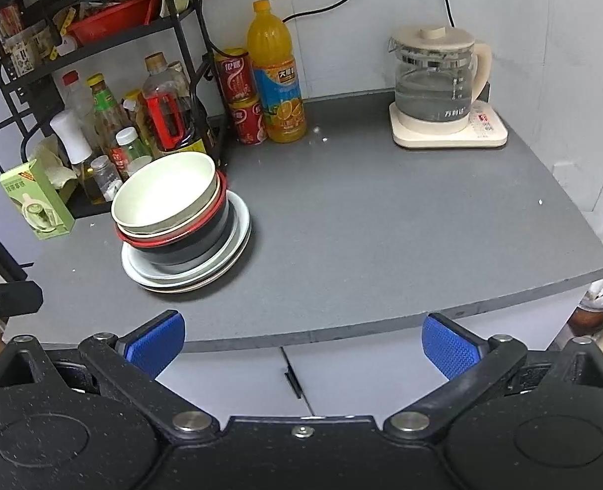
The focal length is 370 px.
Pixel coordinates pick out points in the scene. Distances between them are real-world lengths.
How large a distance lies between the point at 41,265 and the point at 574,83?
52.87 inches

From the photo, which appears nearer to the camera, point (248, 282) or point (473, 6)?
point (248, 282)

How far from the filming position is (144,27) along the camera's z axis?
0.459 m

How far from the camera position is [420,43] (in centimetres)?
52.8

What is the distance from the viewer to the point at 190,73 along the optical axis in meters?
0.534

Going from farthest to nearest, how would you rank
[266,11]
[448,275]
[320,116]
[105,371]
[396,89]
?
[320,116]
[396,89]
[266,11]
[448,275]
[105,371]

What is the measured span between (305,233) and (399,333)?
0.661 feet

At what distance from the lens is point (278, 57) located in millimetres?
607

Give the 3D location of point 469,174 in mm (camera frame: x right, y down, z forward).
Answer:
(293, -121, 588)

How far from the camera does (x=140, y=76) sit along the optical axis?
67.9 cm

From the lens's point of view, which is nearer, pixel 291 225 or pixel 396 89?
pixel 291 225

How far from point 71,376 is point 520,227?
0.573 metres

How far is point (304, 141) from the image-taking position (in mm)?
733

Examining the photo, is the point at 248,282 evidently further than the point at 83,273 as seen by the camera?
No

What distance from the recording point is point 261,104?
0.697 m

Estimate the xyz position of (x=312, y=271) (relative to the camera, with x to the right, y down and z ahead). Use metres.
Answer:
(0.015, 0.036, 0.506)

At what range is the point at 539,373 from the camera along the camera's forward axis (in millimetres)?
77

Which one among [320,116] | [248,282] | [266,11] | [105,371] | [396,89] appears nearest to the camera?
[105,371]

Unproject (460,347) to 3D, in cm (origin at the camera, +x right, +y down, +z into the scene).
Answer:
(4.9, 3.2, 10.3)

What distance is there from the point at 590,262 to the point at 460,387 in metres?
0.530

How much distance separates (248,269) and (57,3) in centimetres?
68.7

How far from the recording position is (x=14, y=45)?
47.5 cm

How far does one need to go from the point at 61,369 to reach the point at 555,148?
117.2cm
